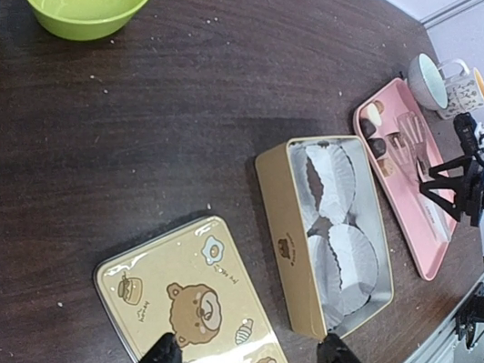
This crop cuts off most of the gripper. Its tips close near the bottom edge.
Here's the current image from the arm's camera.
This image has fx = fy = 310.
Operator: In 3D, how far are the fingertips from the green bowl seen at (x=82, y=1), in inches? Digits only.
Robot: 11.8
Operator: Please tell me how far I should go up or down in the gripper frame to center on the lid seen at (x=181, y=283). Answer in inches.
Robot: down 2.9
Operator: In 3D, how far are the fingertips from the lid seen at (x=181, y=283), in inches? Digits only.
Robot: 5.7
